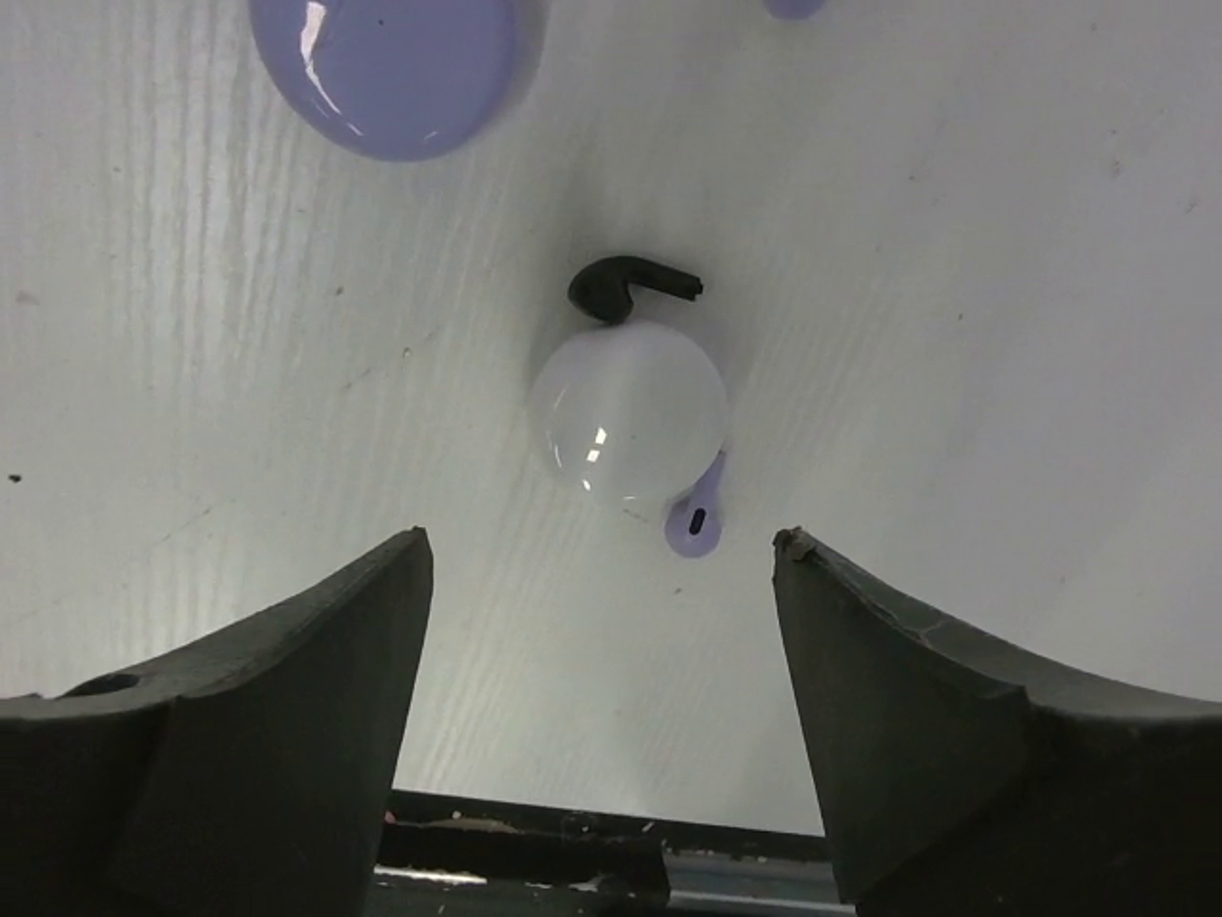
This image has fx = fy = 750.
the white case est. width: 5 cm
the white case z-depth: 18 cm
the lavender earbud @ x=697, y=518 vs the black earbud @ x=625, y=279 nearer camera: the black earbud
